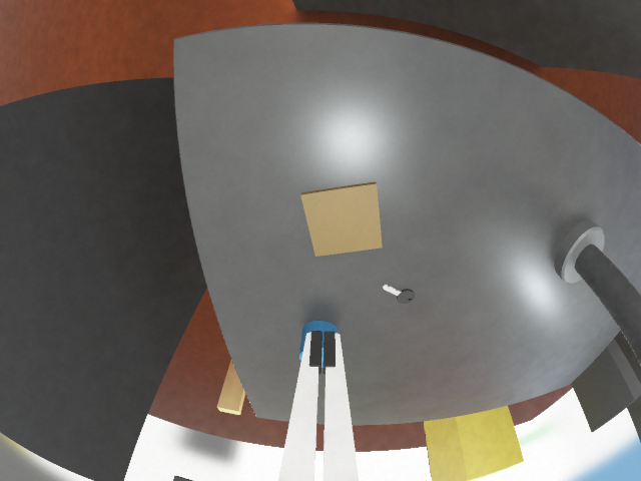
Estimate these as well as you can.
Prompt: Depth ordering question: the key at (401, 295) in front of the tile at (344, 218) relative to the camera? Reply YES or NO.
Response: NO

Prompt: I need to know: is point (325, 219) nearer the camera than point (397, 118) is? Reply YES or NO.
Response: NO

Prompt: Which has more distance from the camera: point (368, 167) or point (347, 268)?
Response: point (347, 268)

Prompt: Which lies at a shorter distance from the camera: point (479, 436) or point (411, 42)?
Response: point (411, 42)

